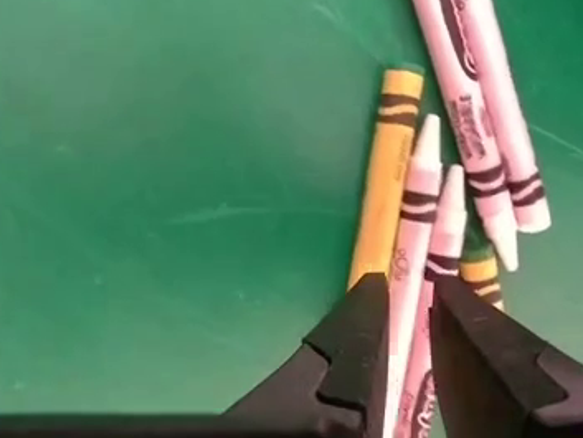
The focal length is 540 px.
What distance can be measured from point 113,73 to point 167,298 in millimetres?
48

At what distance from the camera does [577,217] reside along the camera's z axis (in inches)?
5.15

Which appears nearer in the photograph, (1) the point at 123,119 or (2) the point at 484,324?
(2) the point at 484,324

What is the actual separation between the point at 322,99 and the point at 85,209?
5.4cm

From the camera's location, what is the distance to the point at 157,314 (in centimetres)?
12.1

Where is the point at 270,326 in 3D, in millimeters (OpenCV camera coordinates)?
(-4, 24, 124)

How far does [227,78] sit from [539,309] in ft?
0.314

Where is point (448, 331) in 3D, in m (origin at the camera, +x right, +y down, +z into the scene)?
(0.026, 0.019, 0.087)

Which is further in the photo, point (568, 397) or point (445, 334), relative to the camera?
point (445, 334)

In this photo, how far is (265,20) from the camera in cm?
11.5

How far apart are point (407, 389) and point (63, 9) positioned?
108mm

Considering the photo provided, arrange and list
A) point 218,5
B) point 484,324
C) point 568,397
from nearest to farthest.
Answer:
point 568,397, point 484,324, point 218,5

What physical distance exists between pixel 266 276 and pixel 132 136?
0.041 meters

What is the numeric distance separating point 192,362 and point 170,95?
0.190ft

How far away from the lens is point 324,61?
0.386 ft

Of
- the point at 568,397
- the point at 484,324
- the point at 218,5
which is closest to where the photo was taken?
the point at 568,397

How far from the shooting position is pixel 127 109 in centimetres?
11.4

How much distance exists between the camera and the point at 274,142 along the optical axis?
119 millimetres

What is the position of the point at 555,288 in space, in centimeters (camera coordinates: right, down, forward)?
(6.9, 1.8, 13.3)

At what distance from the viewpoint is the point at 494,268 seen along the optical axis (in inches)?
4.82

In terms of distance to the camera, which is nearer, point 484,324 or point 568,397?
point 568,397

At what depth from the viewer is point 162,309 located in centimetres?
12.1

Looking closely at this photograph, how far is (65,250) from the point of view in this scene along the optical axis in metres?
0.117
